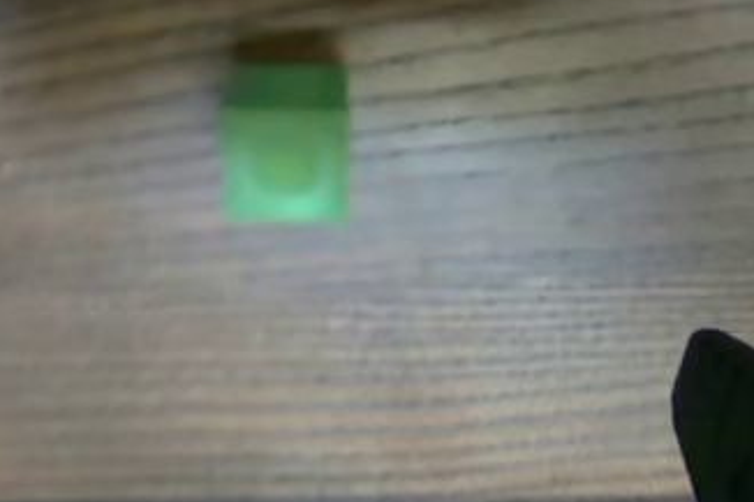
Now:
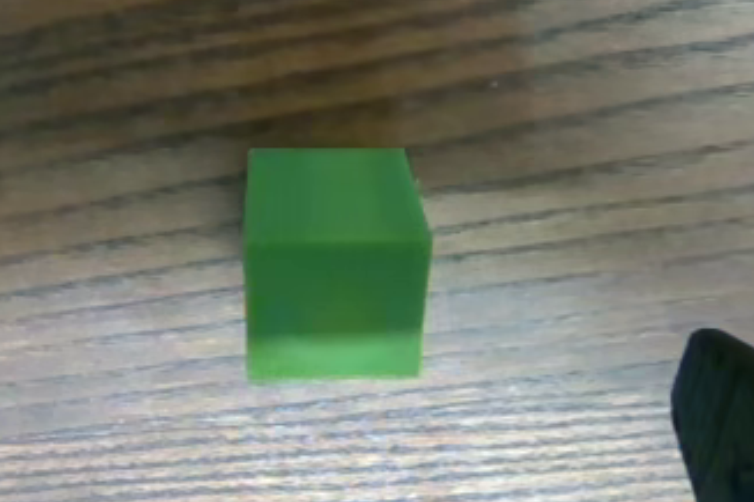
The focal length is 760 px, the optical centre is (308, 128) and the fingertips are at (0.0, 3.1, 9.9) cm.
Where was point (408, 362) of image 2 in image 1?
[341, 213]
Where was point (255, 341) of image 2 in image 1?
[228, 189]
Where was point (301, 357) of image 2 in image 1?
[261, 203]
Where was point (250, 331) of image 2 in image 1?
[225, 183]
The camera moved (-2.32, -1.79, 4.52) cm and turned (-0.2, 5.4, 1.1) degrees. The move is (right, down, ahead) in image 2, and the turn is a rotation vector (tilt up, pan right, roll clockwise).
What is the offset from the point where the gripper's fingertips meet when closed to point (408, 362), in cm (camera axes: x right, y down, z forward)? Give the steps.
Same point in image 1: (341, 213)
Lens distortion: small
Corrected for the turn = (341, 213) rotated by (0.2, -5.4, -1.1) degrees = (271, 210)
Parallax in y = 210 - 362 = -152 px
Pixels from centre = 210 - 128 = 82 px
Depth = (focal length * move down - pixels from centre * move ahead) / parallax = (760 * (-1.79) - 82 * 4.52) / (-152) = (-1360.4 - 370.64) / (-152) = -1731.04 / (-152) = 11.4 cm
Right of the camera = (x - centre x) * depth / focal length = (408 - 308) * 11.4 / 760 = 1.5 cm
Down from the camera = (y - centre y) * depth / focal length = (362 - 128) * 11.4 / 760 = 3.5 cm
Offset = (right, down, depth) - fingertips = (1.5, 3.5, 11.4) - (0.0, 3.1, 9.9) = (1.5, 0.4, 1.5) cm
Would the fingertips close on that exact spot? maybe
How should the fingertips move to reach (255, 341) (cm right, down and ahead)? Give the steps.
Same point in image 1: (228, 189)
Lens distortion: small
Corrected for the turn = (228, 189) rotated by (0.2, -5.4, -1.1) degrees = (156, 189)
Parallax in y = 189 - 341 = -152 px
Pixels from centre = 189 - 128 = 61 px
Depth = (focal length * move down - pixels from centre * move ahead) / parallax = (760 * (-1.79) - 61 * 4.52) / (-152) = (-1360.4 - 275.72) / (-152) = -1636.12 / (-152) = 10.8 cm
Right of the camera = (x - centre x) * depth / focal length = (255 - 308) * 10.8 / 760 = -0.8 cm
Down from the camera = (y - centre y) * depth / focal length = (341 - 128) * 10.8 / 760 = 3.0 cm
Offset = (right, down, depth) - fingertips = (-0.8, 3.0, 10.8) - (0.0, 3.1, 9.9) = (-0.8, -0.1, 0.9) cm
Would the fingertips close on that exact spot? maybe
